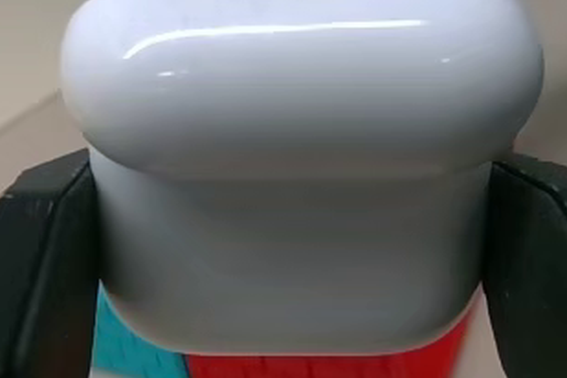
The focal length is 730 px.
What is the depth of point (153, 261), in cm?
8.8
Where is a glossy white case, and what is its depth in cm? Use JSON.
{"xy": [294, 136], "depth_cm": 7.3}
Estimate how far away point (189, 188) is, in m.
0.08
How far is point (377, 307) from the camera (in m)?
0.09
